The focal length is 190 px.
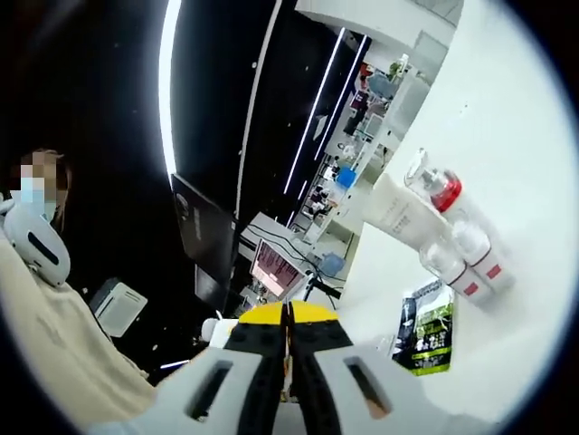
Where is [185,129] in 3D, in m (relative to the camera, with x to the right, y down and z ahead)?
(-1.218, -1.045, 1.857)

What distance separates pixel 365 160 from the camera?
254.2 cm

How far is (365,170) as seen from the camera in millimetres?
2961

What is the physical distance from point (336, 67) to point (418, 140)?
4743 millimetres

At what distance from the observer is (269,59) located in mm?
2163

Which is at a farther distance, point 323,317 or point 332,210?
point 332,210

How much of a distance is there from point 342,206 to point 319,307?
9.529ft

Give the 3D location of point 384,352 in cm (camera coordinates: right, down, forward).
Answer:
(16.3, 22.7, 22.6)

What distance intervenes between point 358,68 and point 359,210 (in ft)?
14.15

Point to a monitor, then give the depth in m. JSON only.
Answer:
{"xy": [204, 240], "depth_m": 0.769}

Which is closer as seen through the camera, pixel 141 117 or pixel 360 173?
pixel 141 117

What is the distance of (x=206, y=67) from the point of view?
1507 mm

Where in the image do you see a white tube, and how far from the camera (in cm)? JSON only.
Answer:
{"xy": [396, 210], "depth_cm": 16.9}

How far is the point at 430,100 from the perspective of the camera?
572mm

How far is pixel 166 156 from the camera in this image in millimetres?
1502

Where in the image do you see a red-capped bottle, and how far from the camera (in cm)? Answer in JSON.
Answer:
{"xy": [443, 188], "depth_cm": 12.6}

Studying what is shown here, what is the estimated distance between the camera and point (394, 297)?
0.31m

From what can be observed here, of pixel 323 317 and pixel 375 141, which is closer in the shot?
pixel 323 317

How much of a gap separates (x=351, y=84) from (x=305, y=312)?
5863mm

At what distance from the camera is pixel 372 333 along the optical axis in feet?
1.00
